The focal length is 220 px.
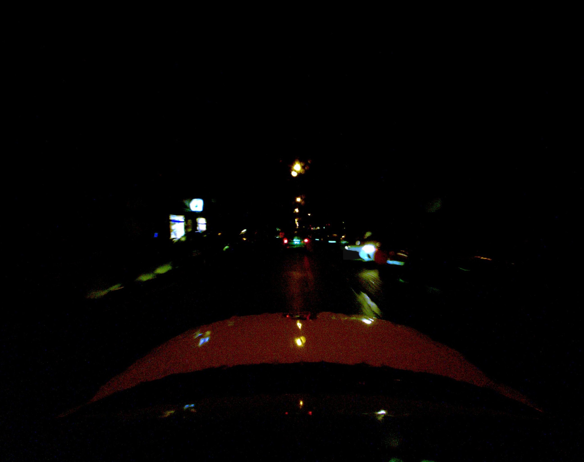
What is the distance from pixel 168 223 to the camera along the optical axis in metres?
13.5

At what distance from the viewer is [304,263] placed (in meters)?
10.6

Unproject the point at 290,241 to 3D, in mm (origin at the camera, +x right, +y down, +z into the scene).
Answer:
(-398, 908, 16896)

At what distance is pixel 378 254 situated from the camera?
24.0 ft

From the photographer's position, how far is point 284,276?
7670 millimetres

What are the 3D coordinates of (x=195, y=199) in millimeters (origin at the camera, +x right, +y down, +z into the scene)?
(-8057, -2415, 17531)

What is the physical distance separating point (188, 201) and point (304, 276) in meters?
12.6

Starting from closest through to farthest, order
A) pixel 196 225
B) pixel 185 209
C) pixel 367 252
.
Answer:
pixel 367 252 < pixel 185 209 < pixel 196 225

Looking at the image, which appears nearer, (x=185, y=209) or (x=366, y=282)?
(x=366, y=282)

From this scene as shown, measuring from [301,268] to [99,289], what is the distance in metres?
6.36

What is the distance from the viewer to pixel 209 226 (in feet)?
65.6

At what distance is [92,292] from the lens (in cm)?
463

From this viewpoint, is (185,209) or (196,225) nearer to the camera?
(185,209)

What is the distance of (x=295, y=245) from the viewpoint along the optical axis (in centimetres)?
1692

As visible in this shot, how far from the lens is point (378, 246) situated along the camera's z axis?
751 centimetres

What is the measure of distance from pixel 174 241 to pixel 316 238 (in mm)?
16661

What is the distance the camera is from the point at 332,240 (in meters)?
15.4

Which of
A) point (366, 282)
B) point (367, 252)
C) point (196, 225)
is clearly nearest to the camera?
point (366, 282)

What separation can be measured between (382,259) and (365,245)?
85.5 inches

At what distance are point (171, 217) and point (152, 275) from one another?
8848 mm

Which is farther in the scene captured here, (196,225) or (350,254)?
(196,225)

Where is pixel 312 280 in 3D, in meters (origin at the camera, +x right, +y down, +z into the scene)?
(0.52, 1.57, 6.89)

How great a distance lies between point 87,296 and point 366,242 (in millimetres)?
9027
